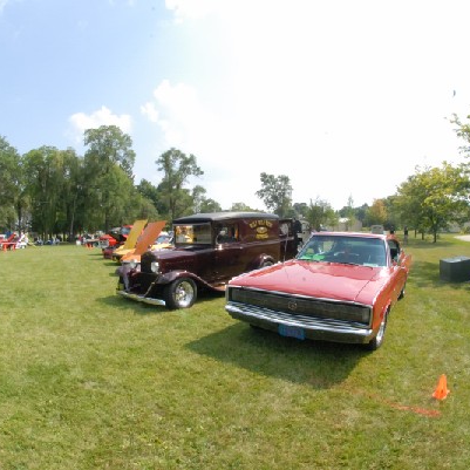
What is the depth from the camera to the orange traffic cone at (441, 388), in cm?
398.8
